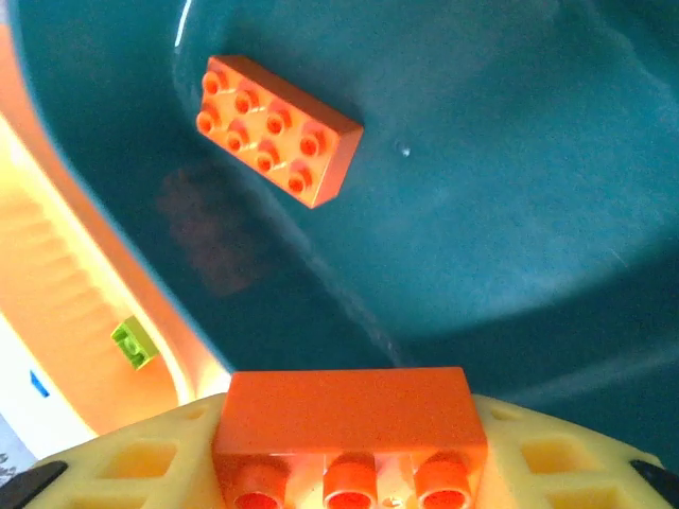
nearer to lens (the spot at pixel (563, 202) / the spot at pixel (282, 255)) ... the spot at pixel (563, 202)
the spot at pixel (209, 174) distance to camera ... 0.185 m
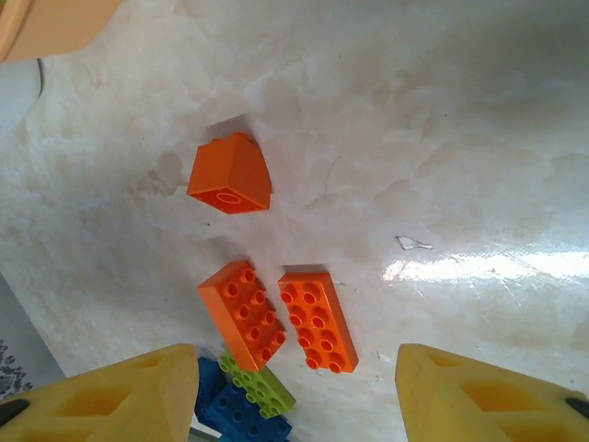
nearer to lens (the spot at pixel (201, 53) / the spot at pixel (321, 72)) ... the spot at pixel (321, 72)
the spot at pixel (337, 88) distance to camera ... 0.155 m
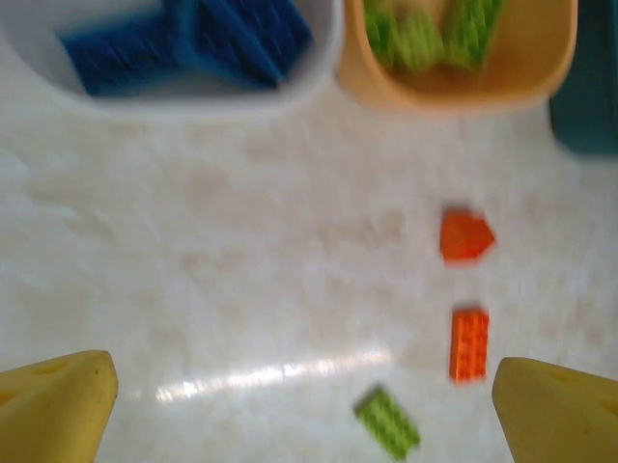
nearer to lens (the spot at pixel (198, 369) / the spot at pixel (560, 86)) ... the spot at pixel (198, 369)
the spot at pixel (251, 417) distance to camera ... 0.283 m
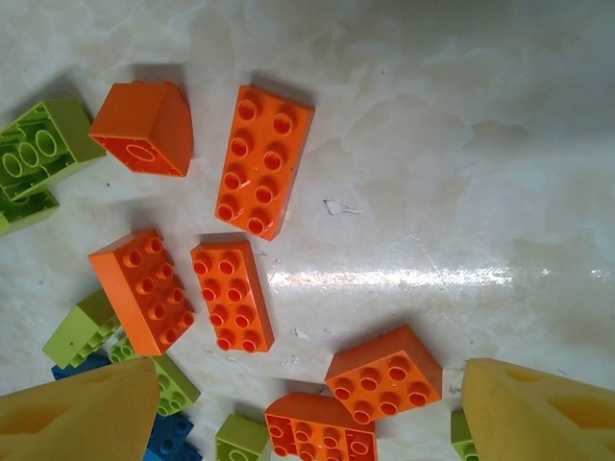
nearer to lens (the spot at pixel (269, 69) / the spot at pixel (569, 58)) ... the spot at pixel (569, 58)
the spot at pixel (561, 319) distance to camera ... 0.159 m
